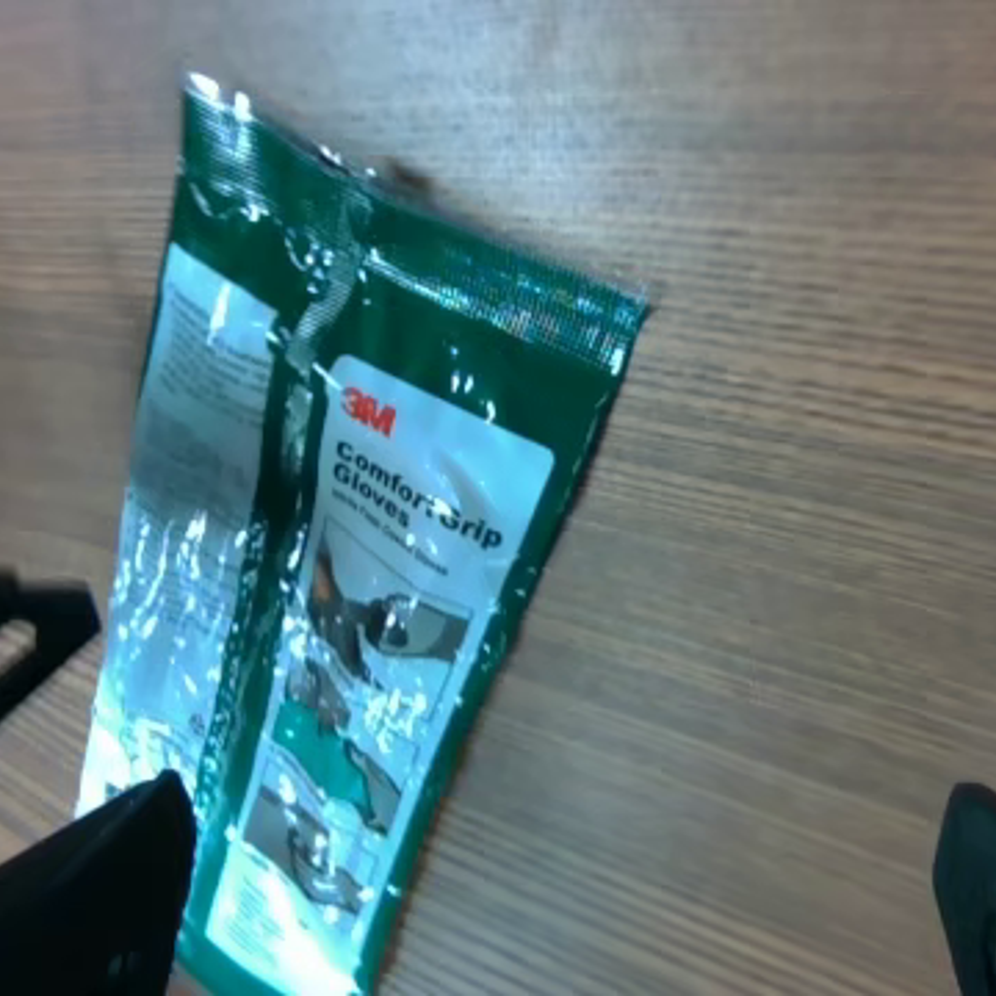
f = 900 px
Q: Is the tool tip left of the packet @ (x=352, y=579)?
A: Nope
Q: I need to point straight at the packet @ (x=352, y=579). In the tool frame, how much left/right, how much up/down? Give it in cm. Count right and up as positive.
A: -6.1, -5.6
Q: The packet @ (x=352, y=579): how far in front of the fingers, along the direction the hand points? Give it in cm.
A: 14.9
